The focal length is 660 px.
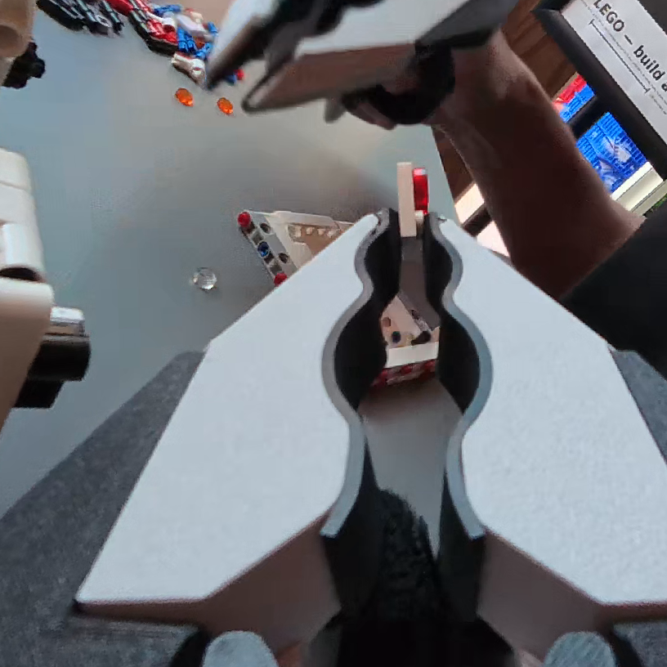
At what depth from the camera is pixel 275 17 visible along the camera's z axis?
0.222m

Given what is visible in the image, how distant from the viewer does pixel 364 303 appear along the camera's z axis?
4.18 inches

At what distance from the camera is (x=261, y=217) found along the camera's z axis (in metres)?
0.276

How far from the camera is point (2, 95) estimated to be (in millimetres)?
237

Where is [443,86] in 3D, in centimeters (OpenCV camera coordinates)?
(4.6, -10.3, 26.3)

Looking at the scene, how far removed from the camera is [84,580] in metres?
0.071

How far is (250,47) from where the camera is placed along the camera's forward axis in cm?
21.8

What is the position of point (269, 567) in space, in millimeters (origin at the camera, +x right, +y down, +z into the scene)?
(-6, 23, 70)

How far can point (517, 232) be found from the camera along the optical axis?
1.248ft

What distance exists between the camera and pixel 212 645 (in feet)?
0.215

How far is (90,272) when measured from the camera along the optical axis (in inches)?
8.31
